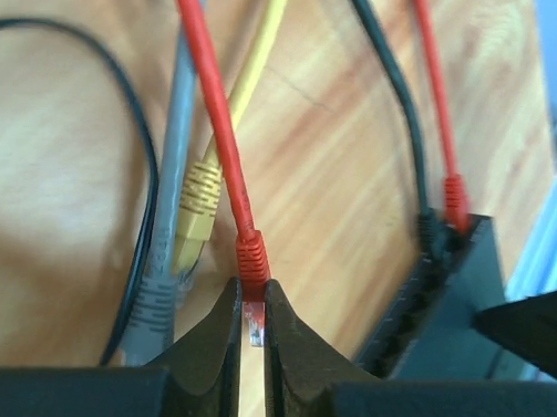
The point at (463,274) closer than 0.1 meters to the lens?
no
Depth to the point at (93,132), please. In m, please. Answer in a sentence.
From the viewpoint of this photo, the point at (93,132) is 0.113 meters away.
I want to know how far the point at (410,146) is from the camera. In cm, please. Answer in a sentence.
The point at (410,146) lies at roughly 22.6 centimeters from the camera.
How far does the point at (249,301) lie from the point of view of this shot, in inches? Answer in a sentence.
From where the picture was taken, the point at (249,301) is about 5.7 inches away.
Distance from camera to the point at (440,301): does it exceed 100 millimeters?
yes
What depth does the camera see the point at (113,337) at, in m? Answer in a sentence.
From the lens, the point at (113,337) is about 0.122 meters away.
